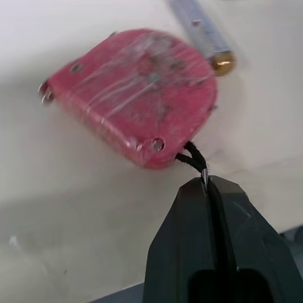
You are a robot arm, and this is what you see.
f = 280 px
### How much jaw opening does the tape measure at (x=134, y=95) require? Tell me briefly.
About 2.2 in across.

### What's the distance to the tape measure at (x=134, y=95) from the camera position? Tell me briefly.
Somewhere near 4.1 in.

